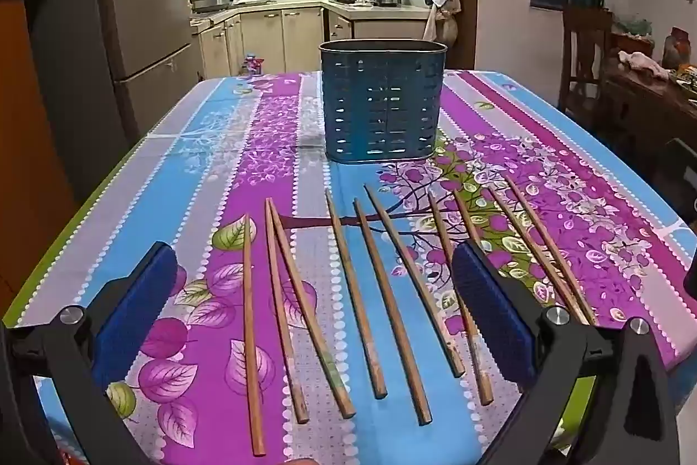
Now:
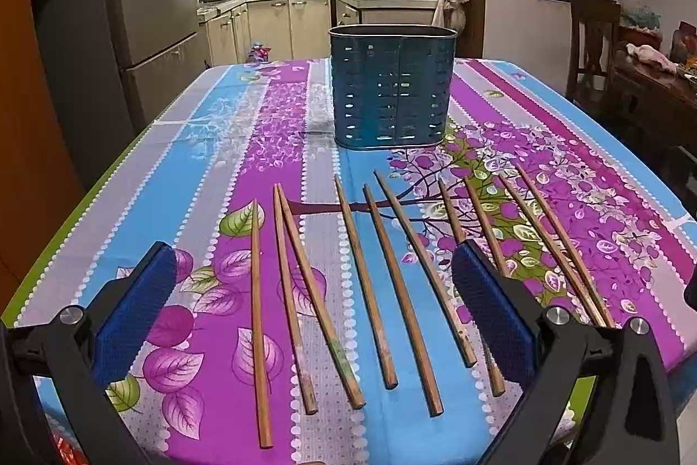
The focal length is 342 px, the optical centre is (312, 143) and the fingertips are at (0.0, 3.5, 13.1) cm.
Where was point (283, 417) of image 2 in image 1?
[276, 426]
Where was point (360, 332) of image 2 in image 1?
[350, 343]
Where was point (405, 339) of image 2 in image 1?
[394, 350]
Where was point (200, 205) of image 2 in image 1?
[192, 219]
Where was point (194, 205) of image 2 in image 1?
[186, 219]
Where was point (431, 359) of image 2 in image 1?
[419, 370]
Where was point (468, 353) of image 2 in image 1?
[456, 364]
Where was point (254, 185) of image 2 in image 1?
[246, 200]
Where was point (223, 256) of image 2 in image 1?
[216, 269]
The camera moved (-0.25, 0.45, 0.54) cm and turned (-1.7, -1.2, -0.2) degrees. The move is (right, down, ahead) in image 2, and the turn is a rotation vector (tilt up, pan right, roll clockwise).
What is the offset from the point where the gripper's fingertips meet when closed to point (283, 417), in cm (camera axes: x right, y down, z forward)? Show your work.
In image 1: (276, 426)
Lens distortion: too large to triangulate
Depth by eye ≈ 14.8 cm
Right of the camera ≈ -1.6 cm
Down from the camera ≈ 15.6 cm
Offset = (right, down, depth) − fingertips = (-1.6, 15.6, 14.8) − (0.0, 3.5, 13.1) = (-1.6, 12.1, 1.7) cm
Between the fingers? no
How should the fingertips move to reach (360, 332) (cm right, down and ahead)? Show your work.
In image 1: (350, 343)
Lens distortion: too large to triangulate
Depth by eye ≈ 20.0 cm
Right of the camera ≈ 3.2 cm
Down from the camera ≈ 12.5 cm
Offset = (right, down, depth) − fingertips = (3.2, 12.5, 20.0) − (0.0, 3.5, 13.1) = (3.2, 9.0, 6.9) cm
Between the fingers? no
